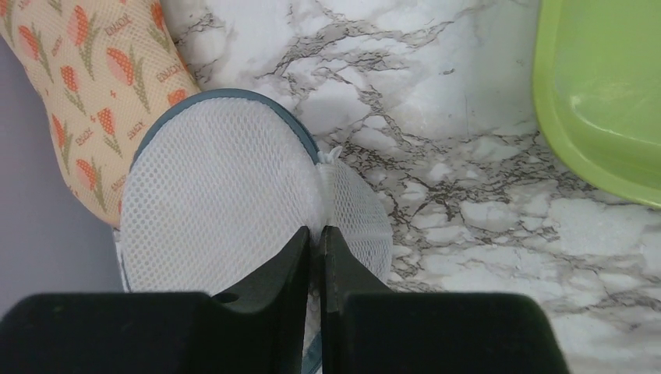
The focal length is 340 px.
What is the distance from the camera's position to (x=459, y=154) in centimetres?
24.8

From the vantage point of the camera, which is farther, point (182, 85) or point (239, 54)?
point (239, 54)

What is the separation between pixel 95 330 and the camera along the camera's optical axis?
0.101ft

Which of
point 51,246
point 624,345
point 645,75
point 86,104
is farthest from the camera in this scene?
point 51,246

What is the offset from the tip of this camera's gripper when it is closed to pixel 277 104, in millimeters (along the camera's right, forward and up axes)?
(-19, 12, 60)

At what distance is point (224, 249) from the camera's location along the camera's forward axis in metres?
0.185

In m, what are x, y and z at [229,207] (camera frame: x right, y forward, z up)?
(-0.056, 0.181, -0.009)

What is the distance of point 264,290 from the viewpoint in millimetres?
78

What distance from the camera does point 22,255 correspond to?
0.331 metres

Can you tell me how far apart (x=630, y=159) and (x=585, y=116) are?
0.036 metres

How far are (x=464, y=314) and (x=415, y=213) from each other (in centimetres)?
24.0

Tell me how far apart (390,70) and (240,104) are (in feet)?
0.430

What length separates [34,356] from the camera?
0.096ft

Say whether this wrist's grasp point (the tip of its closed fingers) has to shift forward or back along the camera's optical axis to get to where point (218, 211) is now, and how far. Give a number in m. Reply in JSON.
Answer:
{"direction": "forward", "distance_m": 0.035}

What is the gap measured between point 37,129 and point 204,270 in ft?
0.967

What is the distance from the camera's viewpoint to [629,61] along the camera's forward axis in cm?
20.5

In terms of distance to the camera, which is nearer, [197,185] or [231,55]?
[197,185]

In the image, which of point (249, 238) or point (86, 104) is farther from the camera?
point (86, 104)

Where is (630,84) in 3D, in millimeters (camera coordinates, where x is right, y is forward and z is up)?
(183, 207, 66)

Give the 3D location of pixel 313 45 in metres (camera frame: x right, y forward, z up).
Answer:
(-0.016, 0.266, 0.115)

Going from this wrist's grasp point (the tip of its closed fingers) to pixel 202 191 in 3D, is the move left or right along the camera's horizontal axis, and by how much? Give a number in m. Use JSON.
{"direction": "left", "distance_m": 0.066}

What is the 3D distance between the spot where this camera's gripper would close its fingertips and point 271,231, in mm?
31

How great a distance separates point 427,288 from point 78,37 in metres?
0.344

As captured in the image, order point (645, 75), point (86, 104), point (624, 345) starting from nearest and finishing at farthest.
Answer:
1. point (645, 75)
2. point (624, 345)
3. point (86, 104)

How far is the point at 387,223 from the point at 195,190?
136 mm

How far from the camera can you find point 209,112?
7.09 inches

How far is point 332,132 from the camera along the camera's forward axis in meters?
0.275
